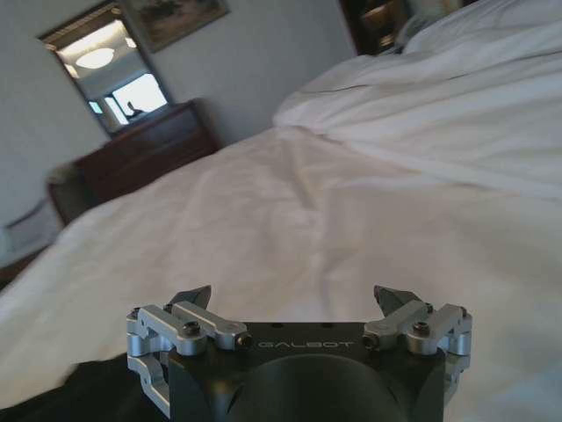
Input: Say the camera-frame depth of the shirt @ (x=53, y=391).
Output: 0.42 metres
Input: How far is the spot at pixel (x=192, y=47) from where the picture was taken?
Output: 3.13 metres
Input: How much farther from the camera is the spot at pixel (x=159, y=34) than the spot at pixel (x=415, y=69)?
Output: 2.39 metres
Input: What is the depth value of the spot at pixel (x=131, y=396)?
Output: 0.34 metres
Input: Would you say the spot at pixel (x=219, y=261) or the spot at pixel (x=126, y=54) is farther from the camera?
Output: the spot at pixel (x=126, y=54)
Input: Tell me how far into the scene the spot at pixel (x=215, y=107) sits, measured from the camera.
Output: 3.33 metres
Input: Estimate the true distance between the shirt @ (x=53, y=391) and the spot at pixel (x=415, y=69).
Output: 0.78 metres
